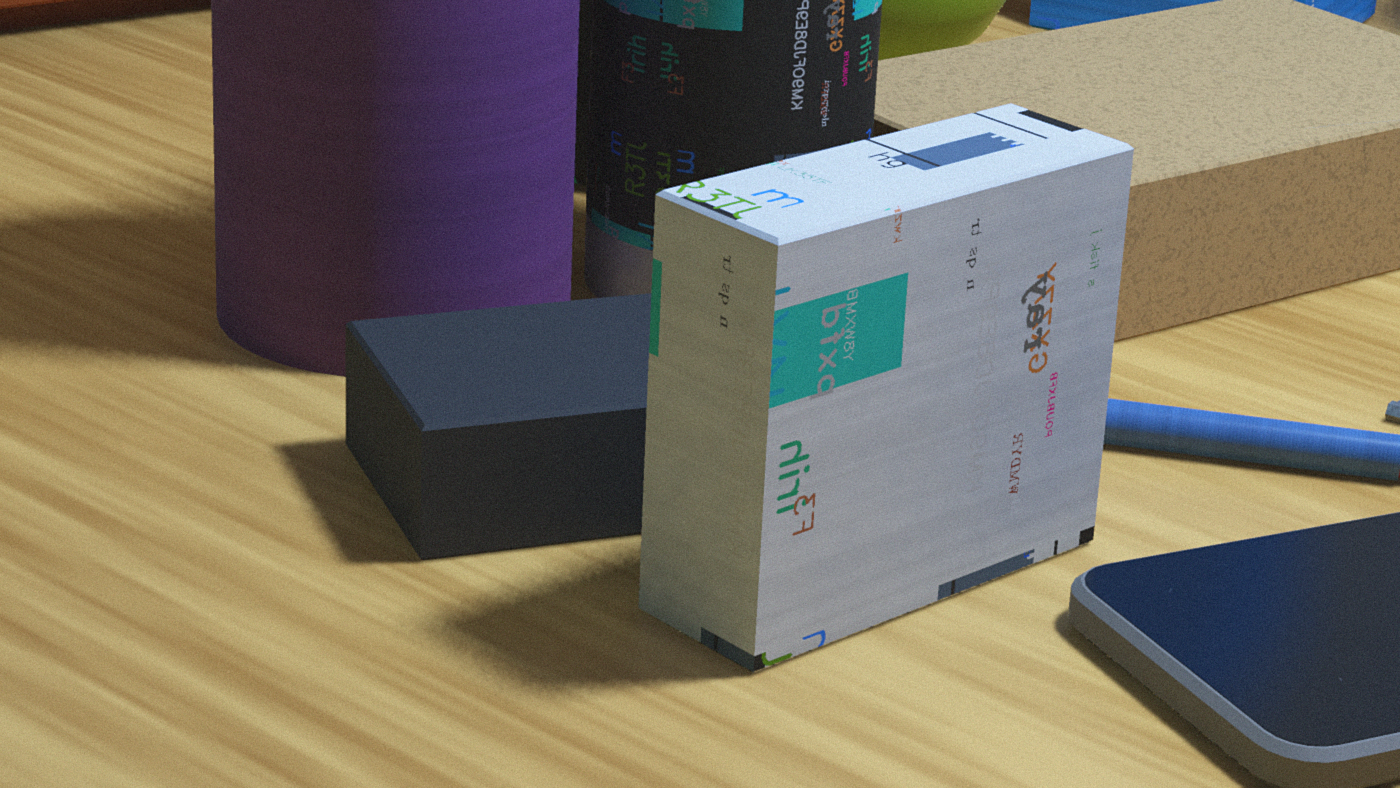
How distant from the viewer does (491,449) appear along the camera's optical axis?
20.20 inches

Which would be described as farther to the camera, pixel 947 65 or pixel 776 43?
pixel 947 65

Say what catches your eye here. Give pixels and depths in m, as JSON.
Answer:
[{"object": "box", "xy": [877, 377], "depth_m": 0.482}]

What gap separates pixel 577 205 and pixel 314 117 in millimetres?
123

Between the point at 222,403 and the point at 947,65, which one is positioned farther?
the point at 947,65

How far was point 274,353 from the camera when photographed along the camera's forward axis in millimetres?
594

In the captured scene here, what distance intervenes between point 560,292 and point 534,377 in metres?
0.082

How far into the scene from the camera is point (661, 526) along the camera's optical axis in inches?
19.43

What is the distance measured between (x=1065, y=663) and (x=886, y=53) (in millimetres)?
293

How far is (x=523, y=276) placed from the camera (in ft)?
1.947

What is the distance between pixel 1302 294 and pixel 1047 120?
0.155m

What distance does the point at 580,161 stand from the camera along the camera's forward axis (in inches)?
27.14

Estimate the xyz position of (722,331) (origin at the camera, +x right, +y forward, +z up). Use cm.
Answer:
(0.3, 47.1, 1.0)

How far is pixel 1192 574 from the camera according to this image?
507 millimetres

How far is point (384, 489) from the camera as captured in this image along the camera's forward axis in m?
0.534

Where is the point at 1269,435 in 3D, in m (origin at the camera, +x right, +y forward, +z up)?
(0.104, 0.565, -0.008)

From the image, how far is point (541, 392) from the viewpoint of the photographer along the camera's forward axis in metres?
0.522

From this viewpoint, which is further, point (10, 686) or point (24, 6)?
point (24, 6)
